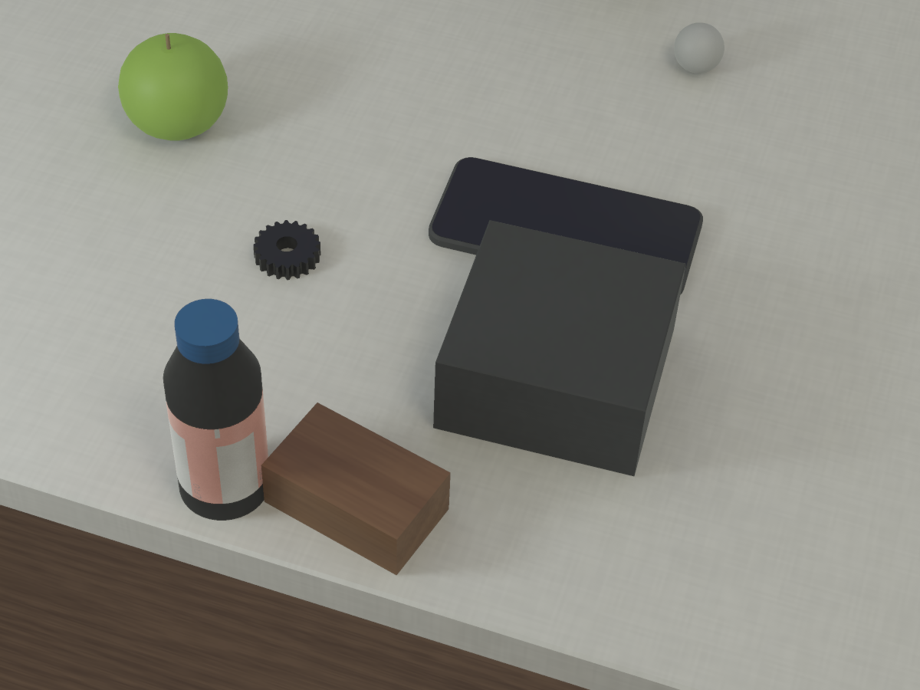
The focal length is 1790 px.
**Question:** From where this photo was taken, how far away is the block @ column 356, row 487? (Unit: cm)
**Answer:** 90.7 cm.

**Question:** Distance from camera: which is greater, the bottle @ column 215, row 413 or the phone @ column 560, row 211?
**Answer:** The phone.

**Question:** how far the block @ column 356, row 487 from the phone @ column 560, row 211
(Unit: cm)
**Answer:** 25.3 cm.

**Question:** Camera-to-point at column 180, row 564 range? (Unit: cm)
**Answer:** 195.1 cm.

